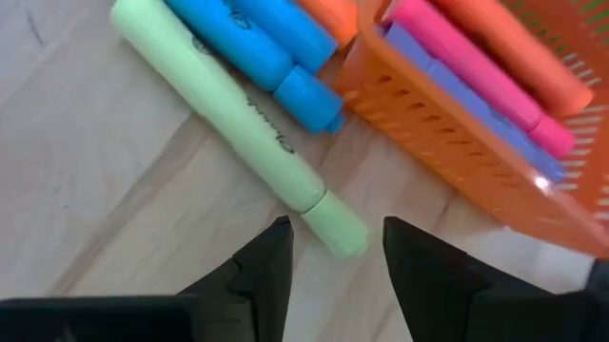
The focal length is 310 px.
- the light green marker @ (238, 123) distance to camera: 110 mm.
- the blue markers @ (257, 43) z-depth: 110 mm.
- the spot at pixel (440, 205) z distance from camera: 156 mm.
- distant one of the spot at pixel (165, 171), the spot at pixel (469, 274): The spot at pixel (165, 171).
